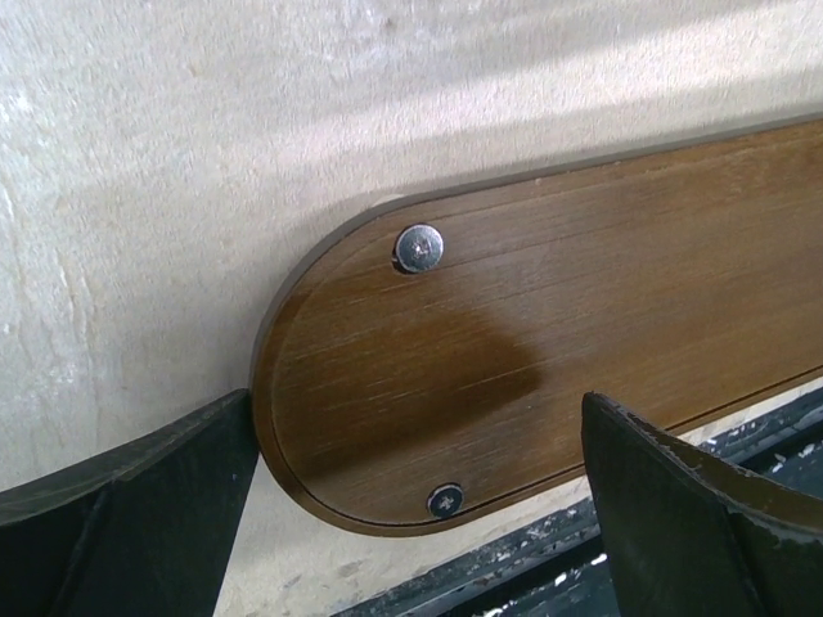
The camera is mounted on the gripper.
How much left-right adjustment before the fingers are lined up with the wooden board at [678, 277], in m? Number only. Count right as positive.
0.082
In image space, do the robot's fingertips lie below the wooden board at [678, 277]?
yes
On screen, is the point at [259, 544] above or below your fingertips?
below
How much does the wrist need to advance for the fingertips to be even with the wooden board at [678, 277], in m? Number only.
0.047
